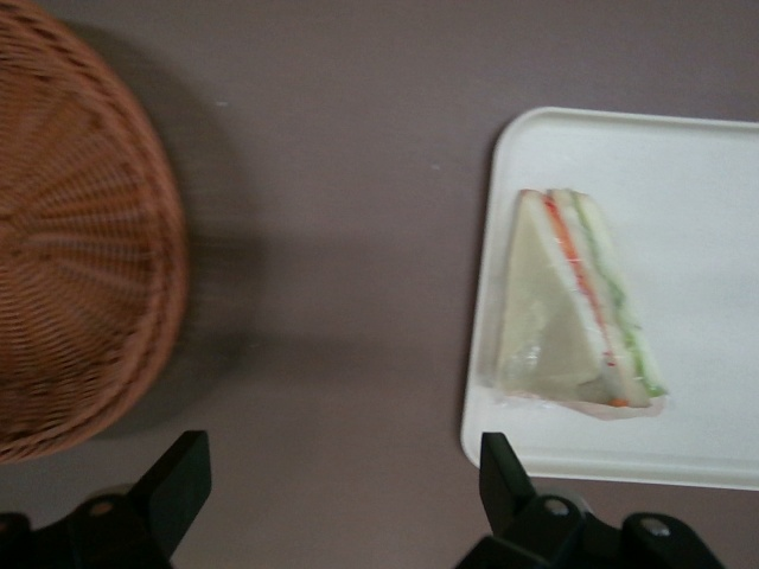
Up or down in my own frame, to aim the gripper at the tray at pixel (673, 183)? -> It's up.
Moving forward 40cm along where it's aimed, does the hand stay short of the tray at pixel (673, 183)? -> nope
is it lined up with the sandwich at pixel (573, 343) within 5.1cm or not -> nope
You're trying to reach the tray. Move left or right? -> Right for the tray.
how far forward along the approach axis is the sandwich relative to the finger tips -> Around 11.3cm forward.
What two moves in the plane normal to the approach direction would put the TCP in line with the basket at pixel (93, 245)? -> Shift 18.2cm left and 5.8cm up.
